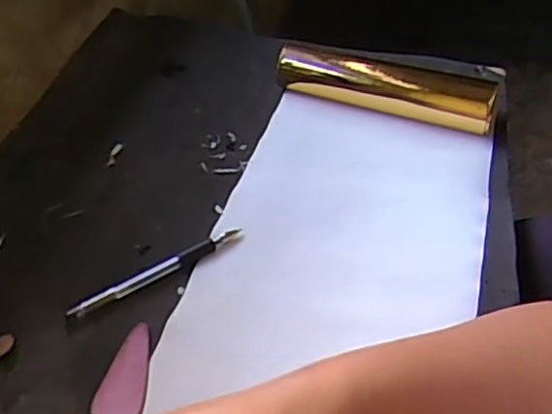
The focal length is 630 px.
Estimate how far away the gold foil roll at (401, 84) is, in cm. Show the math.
Edges: (277, 61), (495, 111)
True span parallel to the image plane ≈ 21.7 cm
Span in the image = √((495 - 277)² + (111 - 61)²) = 224 px
Depth = focal length × true span / span in the image = 630 × 21.7 / 224 = 61.0 cm
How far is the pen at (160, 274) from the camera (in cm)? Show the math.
Edges: (65, 317), (242, 231)
True span parallel to the image plane ≈ 14.6 cm
Span in the image = √((242 - 65)² + (317 - 231)²) = 197 px
Depth = focal length × true span / span in the image = 630 × 14.6 / 197 = 46.7 cm
